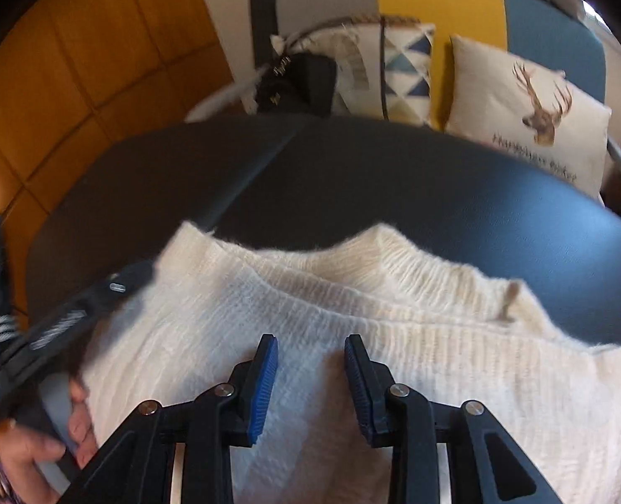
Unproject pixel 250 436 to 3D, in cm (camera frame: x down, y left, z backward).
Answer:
(5.2, 1.7, -5.8)

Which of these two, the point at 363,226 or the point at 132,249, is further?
the point at 132,249

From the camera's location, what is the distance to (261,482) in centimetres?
8.0

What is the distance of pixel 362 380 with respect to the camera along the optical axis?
8.1cm

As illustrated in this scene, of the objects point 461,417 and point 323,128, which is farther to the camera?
point 323,128

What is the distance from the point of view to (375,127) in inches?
11.68

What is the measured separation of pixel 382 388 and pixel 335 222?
152mm

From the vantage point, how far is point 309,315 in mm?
139

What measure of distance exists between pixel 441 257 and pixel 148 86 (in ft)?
4.056

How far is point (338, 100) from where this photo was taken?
639mm

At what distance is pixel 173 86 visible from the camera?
2.913 ft

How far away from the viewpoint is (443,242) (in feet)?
0.592

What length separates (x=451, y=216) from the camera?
19.4cm

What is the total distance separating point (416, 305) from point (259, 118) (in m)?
0.376

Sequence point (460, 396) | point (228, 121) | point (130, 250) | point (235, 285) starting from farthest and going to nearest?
point (228, 121) > point (130, 250) > point (235, 285) > point (460, 396)

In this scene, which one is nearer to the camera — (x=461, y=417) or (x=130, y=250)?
(x=461, y=417)

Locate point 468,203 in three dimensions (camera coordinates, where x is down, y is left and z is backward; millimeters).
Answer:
(-47, -142, -199)

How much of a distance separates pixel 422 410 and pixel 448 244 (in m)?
0.148

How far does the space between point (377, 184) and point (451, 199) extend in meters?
0.071

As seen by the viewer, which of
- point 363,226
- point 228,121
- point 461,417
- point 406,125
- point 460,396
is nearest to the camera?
point 461,417

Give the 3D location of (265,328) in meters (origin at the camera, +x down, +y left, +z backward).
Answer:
(0.042, 0.025, -0.135)

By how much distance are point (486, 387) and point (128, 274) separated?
21.5cm

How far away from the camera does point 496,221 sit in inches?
7.18
